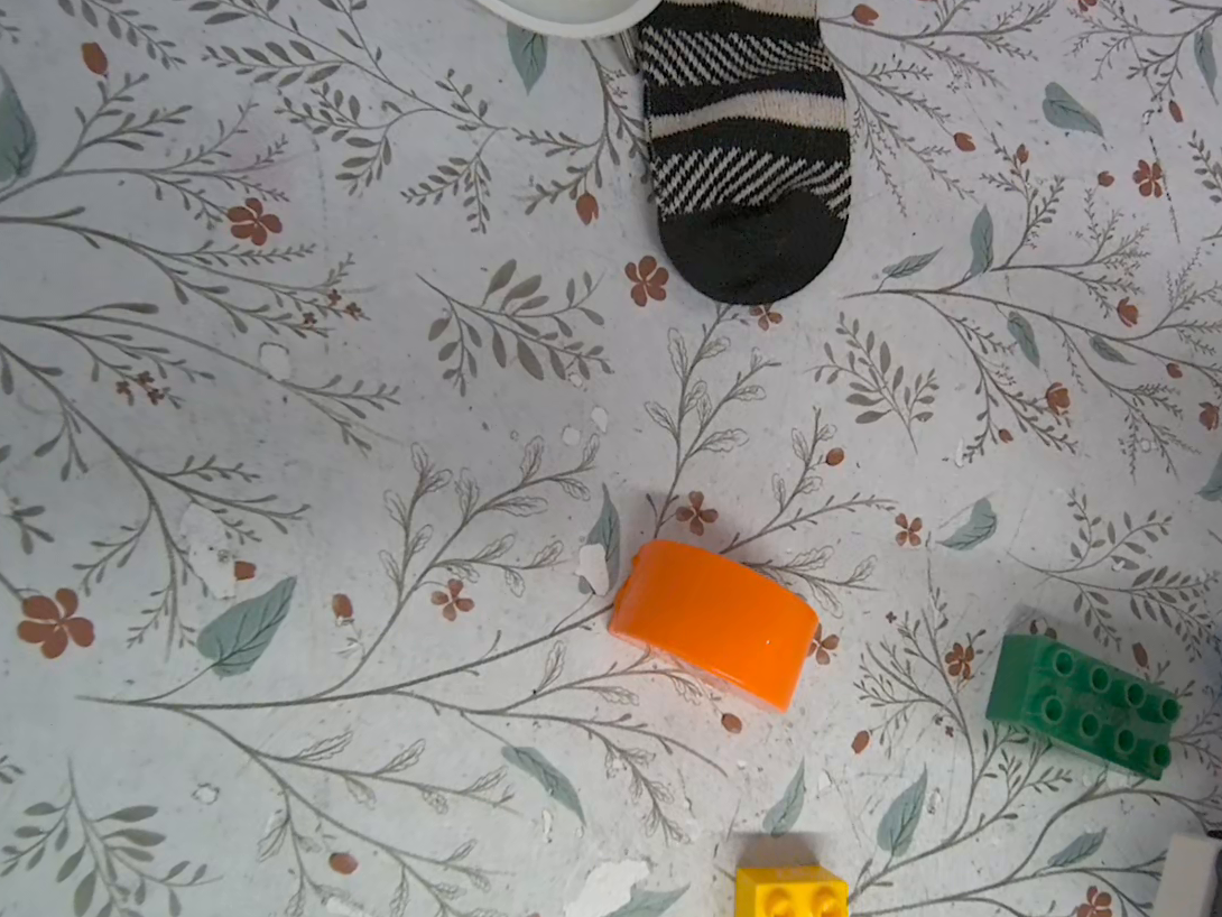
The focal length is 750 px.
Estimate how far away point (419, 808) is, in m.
0.233
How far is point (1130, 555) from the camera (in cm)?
30.6
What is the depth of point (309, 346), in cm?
23.8
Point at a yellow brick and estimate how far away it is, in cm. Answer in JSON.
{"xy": [792, 902], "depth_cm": 23.6}
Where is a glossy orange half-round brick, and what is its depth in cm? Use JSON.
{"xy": [702, 608], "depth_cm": 22.6}
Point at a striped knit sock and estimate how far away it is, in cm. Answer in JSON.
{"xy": [747, 103], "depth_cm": 26.9}
